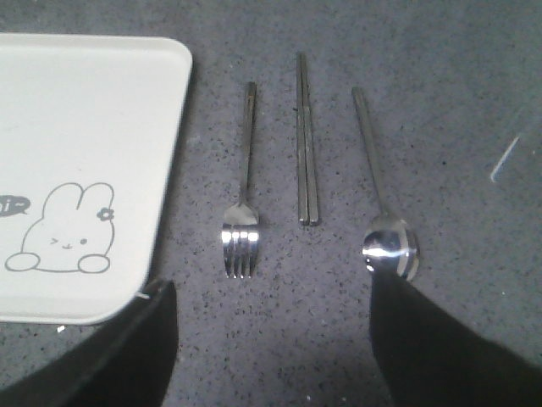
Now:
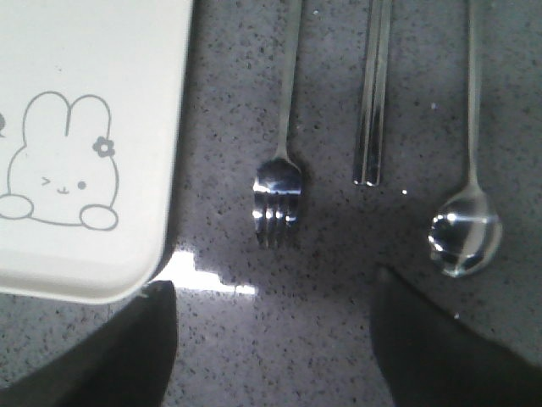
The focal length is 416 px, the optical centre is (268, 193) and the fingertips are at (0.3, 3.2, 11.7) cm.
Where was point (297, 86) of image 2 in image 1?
[252, 168]
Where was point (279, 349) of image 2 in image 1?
[250, 363]
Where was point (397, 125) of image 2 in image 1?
[326, 186]
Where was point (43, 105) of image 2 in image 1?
[62, 191]
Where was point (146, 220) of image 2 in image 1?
[133, 262]
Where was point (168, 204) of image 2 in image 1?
[153, 248]
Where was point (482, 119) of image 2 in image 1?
[385, 179]
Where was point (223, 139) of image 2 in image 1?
[198, 204]
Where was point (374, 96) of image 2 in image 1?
[307, 169]
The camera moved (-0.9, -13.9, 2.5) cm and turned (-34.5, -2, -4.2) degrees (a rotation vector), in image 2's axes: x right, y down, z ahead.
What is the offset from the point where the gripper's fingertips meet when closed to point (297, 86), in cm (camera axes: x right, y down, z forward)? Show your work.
Same point in image 1: (252, 168)
Lens distortion: small
With the camera's turn undone = (252, 168) rotated by (34.5, 2, 4.2) degrees = (278, -132)
Shift in y = -132 - 86 = -218 px
Pixels from centre = -132 - 193 = -325 px
Depth = (focal length * move down - pixels from centre * move ahead) / shift = (416 * (-13.9) - (-325) * 2.5) / (-218) = (-5782.4 - (-812.5)) / (-218) = -4969.9 / (-218) = 22.8 cm
Right of the camera = (x - centre x) * depth / focal length = (297 - 268) * 22.8 / 416 = 1.6 cm
Down from the camera = (y - centre y) * depth / focal length = (86 - 193) * 22.8 / 416 = -5.9 cm
Offset = (right, down, depth) - fingertips = (1.6, -5.9, 22.8) - (0.3, 3.2, 11.7) = (1.3, -9.1, 11.1) cm
Between the fingers? no
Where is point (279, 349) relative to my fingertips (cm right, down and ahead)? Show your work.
Same point in image 1: (250, 363)
Lens distortion: small
With the camera's turn undone = (250, 363) rotated by (34.5, 2, 4.2) degrees = (263, 102)
Shift in y = 102 - 349 = -247 px
Pixels from centre = 102 - 193 = -91 px
Depth = (focal length * move down - pixels from centre * move ahead) / shift = (416 * (-13.9) - (-91) * 2.5) / (-247) = (-5782.4 - (-227.5)) / (-247) = -5554.9 / (-247) = 22.5 cm
Right of the camera = (x - centre x) * depth / focal length = (279 - 268) * 22.5 / 416 = 0.6 cm
Down from the camera = (y - centre y) * depth / focal length = (349 - 193) * 22.5 / 416 = 8.4 cm
Offset = (right, down, depth) - fingertips = (0.6, 8.4, 22.5) - (0.3, 3.2, 11.7) = (0.3, 5.2, 10.8) cm
Between the fingers? no
